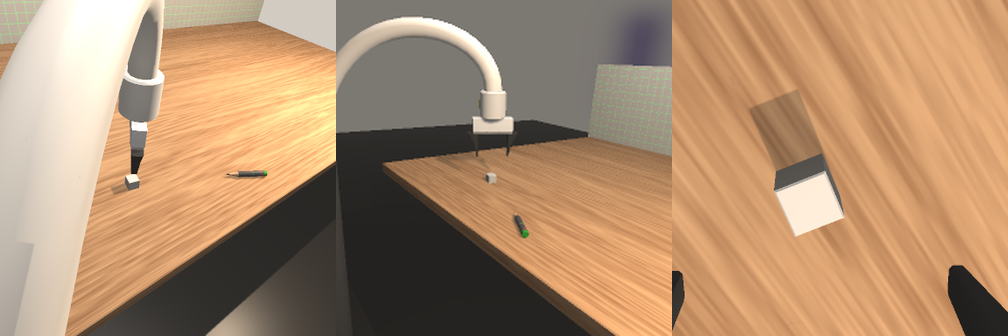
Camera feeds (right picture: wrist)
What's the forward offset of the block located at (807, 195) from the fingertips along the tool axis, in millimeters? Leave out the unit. 53
